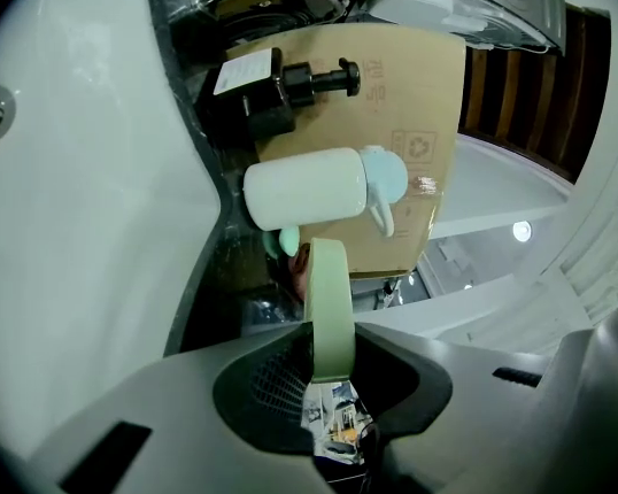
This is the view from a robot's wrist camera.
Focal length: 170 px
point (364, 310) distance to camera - 62 in.
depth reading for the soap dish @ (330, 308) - 4 in.
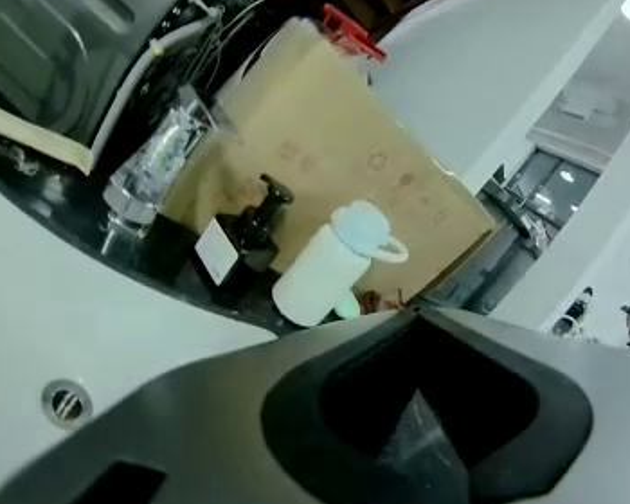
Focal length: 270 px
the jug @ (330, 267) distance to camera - 15 in.
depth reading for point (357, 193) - 16 in.
